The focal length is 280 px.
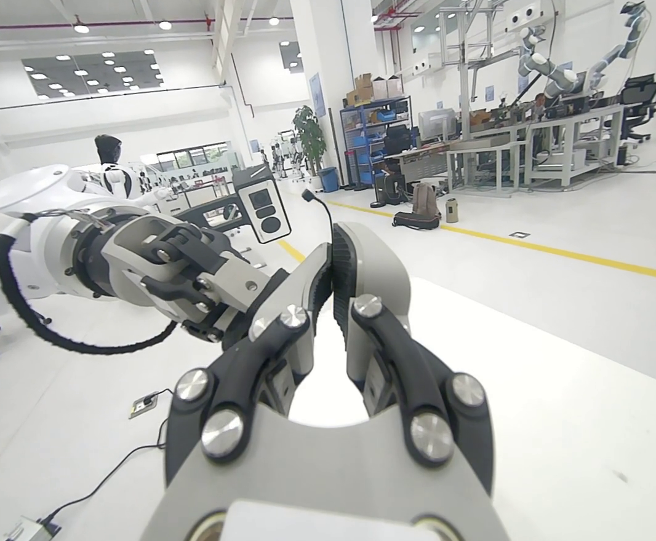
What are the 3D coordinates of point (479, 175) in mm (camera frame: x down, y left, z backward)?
(-1401, -2212, -3823)

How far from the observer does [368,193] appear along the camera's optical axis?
185.75 inches

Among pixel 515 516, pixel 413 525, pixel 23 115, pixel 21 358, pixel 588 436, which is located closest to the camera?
pixel 413 525

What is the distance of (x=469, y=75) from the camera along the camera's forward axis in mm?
3783

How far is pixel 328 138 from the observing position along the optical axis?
4960 millimetres

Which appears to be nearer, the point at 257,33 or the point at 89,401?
the point at 89,401

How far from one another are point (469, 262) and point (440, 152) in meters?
2.331

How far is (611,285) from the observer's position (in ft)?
5.312

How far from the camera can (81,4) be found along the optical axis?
15.230 ft

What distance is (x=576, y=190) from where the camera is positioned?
9.700 feet

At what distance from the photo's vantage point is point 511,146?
3237 millimetres

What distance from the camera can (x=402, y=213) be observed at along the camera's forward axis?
316.2cm

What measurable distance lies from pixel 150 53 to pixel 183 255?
8630mm

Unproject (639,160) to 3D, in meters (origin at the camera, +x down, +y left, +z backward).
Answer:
(-1.405, -3.942, -3.301)

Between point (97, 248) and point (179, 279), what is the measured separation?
0.075 m

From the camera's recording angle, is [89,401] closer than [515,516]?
No

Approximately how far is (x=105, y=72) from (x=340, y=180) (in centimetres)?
581.1

